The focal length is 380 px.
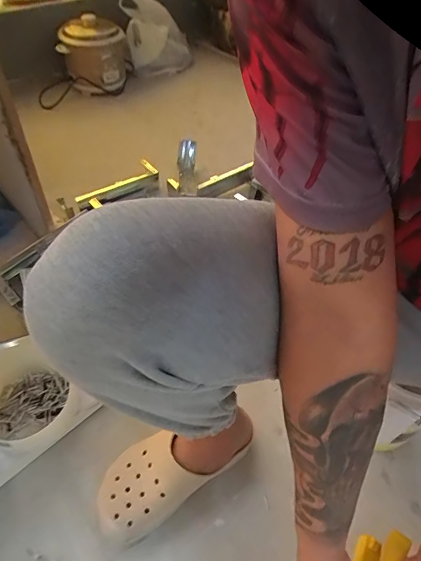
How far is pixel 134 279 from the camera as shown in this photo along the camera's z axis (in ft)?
0.746

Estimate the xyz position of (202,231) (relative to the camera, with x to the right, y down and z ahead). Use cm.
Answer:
(-0.6, -3.4, 26.5)

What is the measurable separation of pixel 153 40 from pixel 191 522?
1.489m

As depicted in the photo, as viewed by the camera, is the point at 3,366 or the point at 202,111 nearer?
the point at 3,366

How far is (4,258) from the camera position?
32.78 inches

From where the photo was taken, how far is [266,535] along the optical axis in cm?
56.1

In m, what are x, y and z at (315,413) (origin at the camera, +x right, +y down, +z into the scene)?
(0.085, 0.107, 0.313)

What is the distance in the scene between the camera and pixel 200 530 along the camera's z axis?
55.8 centimetres

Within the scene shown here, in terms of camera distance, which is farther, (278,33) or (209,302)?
(209,302)

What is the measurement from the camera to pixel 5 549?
0.525 meters

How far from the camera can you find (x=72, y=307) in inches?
8.81

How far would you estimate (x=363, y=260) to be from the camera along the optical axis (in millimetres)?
258

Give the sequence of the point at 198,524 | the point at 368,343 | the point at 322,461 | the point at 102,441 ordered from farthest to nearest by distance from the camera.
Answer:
the point at 102,441 > the point at 198,524 > the point at 322,461 > the point at 368,343

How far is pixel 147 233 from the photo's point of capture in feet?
0.791

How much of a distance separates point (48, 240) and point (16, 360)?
296 mm

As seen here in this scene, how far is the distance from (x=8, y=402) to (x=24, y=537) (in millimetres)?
199

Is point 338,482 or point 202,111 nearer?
point 338,482

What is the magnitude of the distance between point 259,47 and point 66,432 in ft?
2.048

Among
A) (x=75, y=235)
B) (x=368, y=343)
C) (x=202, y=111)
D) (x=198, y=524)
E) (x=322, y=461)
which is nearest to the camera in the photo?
(x=75, y=235)

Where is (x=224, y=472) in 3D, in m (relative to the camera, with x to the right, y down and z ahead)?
(0.022, 0.299, 0.600)

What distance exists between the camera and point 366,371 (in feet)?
0.977

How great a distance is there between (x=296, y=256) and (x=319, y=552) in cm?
29.1

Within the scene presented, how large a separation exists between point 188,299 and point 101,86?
1.245 m
